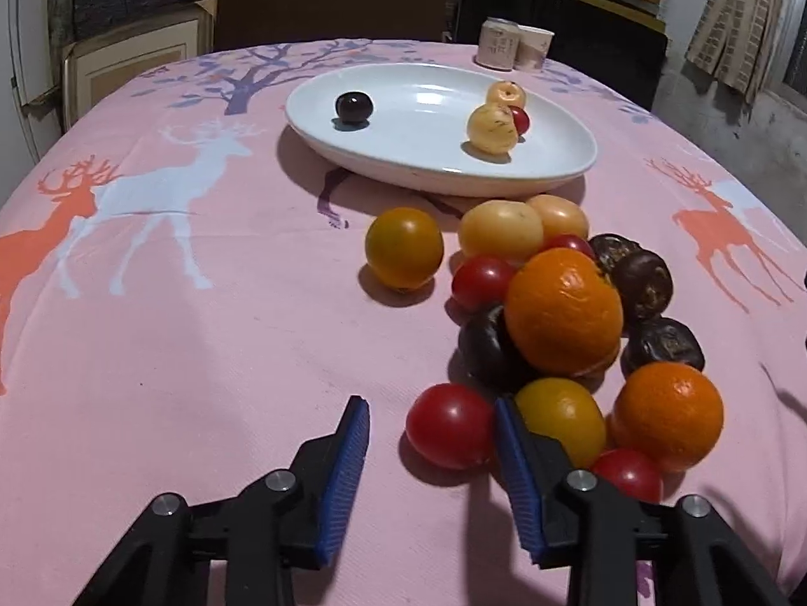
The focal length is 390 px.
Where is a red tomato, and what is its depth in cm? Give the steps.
Location: (449, 424)
Endpoints: (449, 383), (449, 468)
Size in the image = 468 − 383 = 85 px
Actual size ≈ 2.8 cm
Depth = focal length × actual size ÷ size in the image = 390 × 2.8 ÷ 85 = 12.8 cm
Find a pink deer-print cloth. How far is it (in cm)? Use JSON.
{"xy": [191, 326], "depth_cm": 15.1}
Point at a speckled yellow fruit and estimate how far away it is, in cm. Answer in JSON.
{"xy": [555, 407], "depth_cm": 11.5}
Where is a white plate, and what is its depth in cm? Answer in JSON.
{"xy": [410, 142], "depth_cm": 28.8}
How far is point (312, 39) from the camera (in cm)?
108.5
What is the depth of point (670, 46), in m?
1.277
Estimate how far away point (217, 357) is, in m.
0.144
